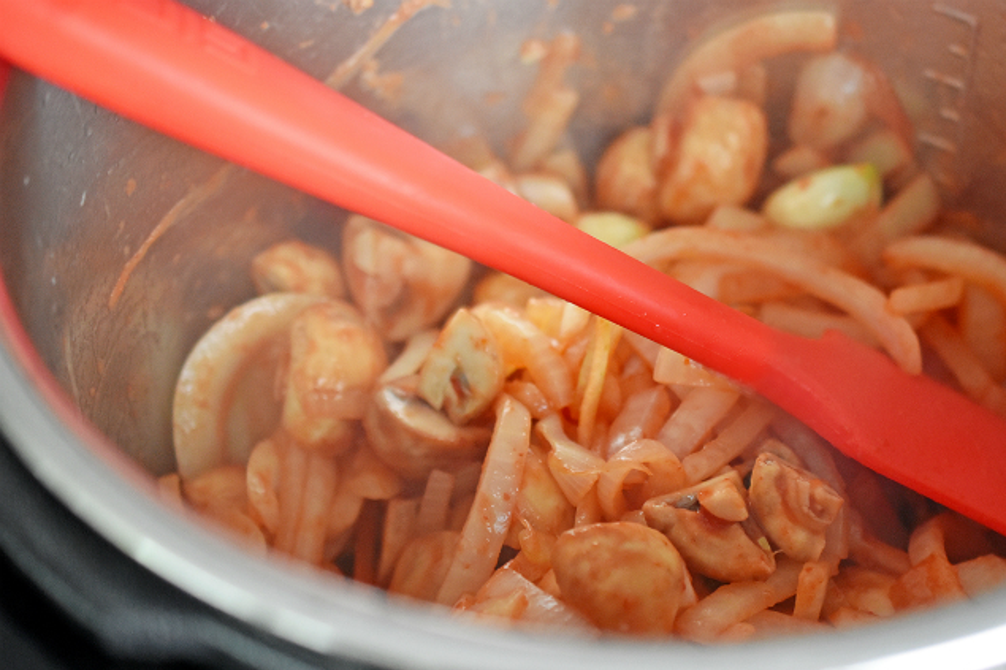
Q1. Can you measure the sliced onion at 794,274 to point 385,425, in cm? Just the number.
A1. 8.3

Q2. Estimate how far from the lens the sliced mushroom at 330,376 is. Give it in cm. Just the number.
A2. 24.7

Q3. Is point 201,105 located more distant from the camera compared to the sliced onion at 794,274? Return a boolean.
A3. false

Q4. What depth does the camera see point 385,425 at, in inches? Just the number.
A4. 9.5

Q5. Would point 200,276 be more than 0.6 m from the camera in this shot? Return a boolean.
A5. false

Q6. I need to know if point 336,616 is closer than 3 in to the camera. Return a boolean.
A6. false

